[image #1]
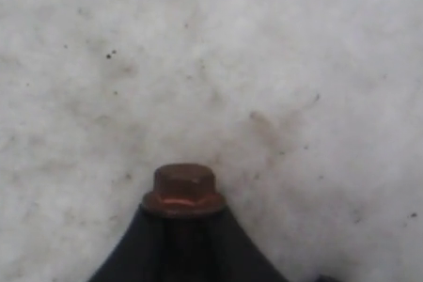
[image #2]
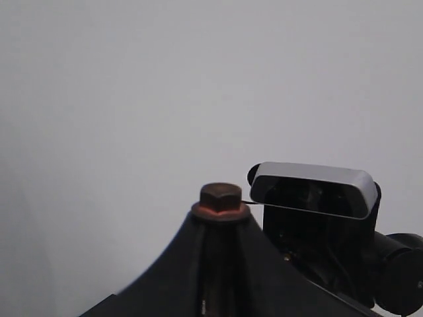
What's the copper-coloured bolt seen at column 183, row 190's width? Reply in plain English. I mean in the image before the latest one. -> 17 mm or so.
